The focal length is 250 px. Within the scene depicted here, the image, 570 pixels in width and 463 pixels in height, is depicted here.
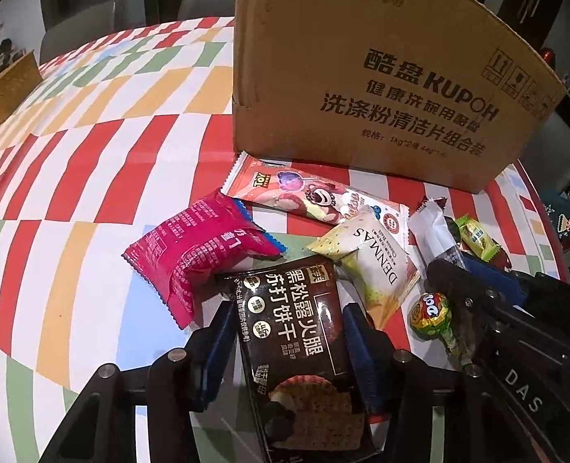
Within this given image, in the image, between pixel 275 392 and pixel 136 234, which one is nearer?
pixel 275 392

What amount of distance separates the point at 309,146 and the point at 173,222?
0.10 m

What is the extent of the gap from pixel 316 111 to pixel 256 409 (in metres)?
0.16

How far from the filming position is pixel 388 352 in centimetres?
7.8

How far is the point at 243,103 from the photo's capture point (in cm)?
13.3

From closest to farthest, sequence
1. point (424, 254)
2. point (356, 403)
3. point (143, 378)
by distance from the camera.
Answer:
point (143, 378) < point (356, 403) < point (424, 254)

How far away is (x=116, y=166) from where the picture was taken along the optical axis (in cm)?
16.3

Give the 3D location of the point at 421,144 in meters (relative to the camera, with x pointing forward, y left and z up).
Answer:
(0.153, -0.097, 0.063)

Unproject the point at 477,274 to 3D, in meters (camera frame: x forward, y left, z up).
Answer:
(0.116, -0.115, -0.024)

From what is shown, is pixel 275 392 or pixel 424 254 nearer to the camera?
pixel 275 392

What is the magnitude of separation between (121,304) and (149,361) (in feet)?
0.12

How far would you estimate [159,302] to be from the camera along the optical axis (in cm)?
12.1

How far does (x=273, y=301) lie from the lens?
0.11 m

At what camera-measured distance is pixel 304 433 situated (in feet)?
0.27

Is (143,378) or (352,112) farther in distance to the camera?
(352,112)

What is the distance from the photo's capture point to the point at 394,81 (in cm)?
11.3

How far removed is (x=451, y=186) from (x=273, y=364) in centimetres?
20.9

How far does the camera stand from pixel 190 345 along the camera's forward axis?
83 millimetres

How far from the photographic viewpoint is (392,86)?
4.58 inches

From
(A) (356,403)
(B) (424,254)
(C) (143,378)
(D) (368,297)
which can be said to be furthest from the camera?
(B) (424,254)

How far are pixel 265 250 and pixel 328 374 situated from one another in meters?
0.07

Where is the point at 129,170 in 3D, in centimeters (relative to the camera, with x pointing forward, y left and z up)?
(16.1, 11.9, 4.8)

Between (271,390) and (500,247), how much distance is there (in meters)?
0.20
